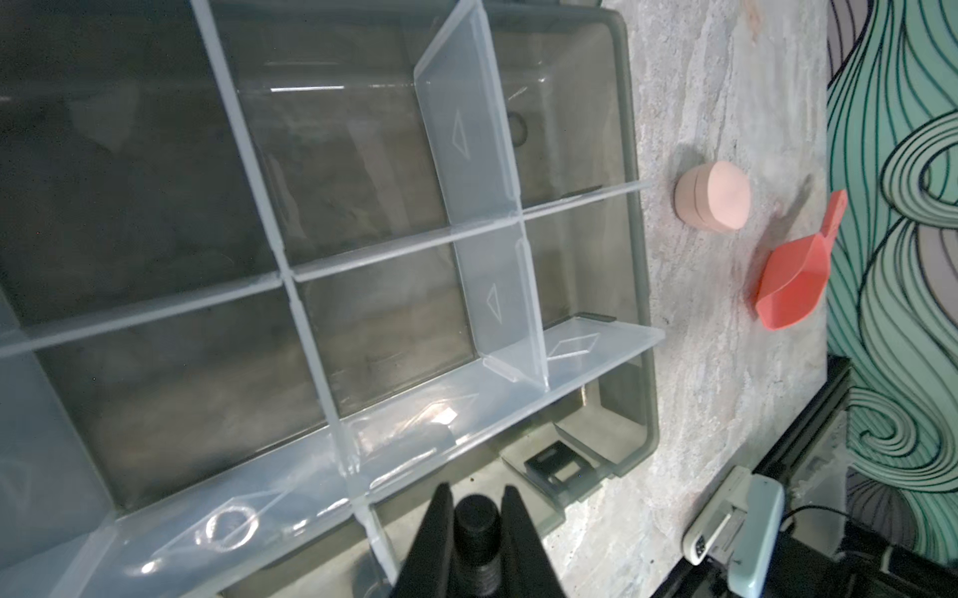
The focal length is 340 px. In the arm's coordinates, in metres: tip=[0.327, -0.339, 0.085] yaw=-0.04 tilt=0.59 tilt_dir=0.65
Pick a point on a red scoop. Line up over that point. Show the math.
Red scoop: pixel (794, 280)
Going straight down, the gripper lands at: (445, 471)
Gap right in the picture ≈ 0.371 m
Gap up in the picture ≈ 0.051 m
Picture right, in the arm's axes = (cos(yaw), sin(yaw)) = (cos(-0.04), sin(-0.04)) = (0.999, -0.040)
Picture up, in the arm's axes = (-sin(yaw), cos(yaw)) = (0.040, 0.999)
Move = gap right × picture right + gap up × picture up = 0.371 × (0.999, -0.040) + 0.051 × (0.040, 0.999) = (0.373, 0.036) m
Goal = tip + move = (0.327, -0.339) + (0.373, 0.036) = (0.700, -0.303) m
Distance to move = √(0.373² + 0.036²) = 0.375 m
Lined up to begin with (within 0.02 m)? 0.375 ≥ 0.02, so no
